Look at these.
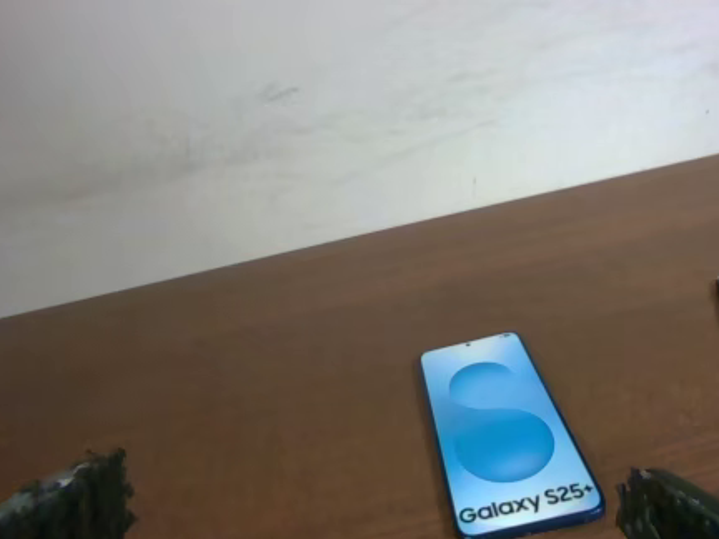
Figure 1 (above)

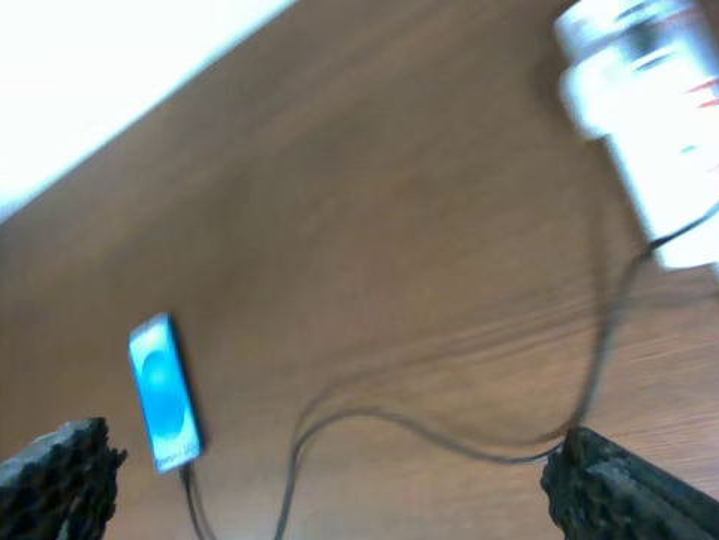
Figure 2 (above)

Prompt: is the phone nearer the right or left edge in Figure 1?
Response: right

